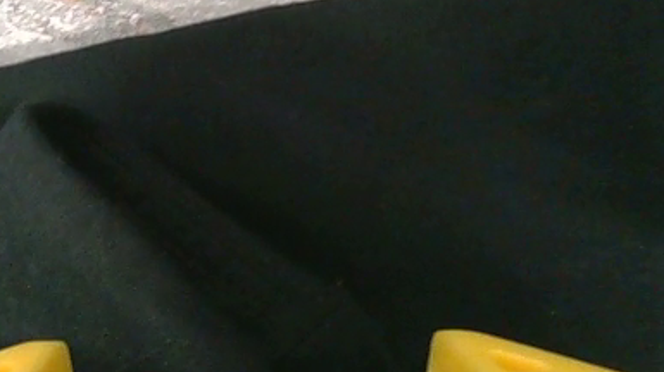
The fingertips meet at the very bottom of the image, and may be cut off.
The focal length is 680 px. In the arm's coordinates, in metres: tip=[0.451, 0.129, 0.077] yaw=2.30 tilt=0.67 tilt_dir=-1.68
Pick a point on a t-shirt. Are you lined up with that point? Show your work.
T-shirt: pixel (245, 207)
Spot straight below the gripper: (362, 292)
Error right in the picture ~ -0.026 m
Error up in the picture ~ 0.017 m
Picture right, in the arm's axes = (cos(yaw), sin(yaw)) = (cos(2.30), sin(2.30)) = (-0.666, 0.746)
Picture up, in the arm's axes = (-sin(yaw), cos(yaw)) = (-0.746, -0.666)
Move = error right * picture right + error up * picture up = -0.026 * (-0.666, 0.746) + 0.017 * (-0.746, -0.666) = (0.005, -0.031) m
New position = tip + move = (0.451, 0.129) + (0.005, -0.031) = (0.456, 0.098) m
Length of the move = sqrt(0.005**2 + (-0.031)**2) = 0.031 m
Lined up (within 0.02 m)? 0.031 >= 0.02, so no
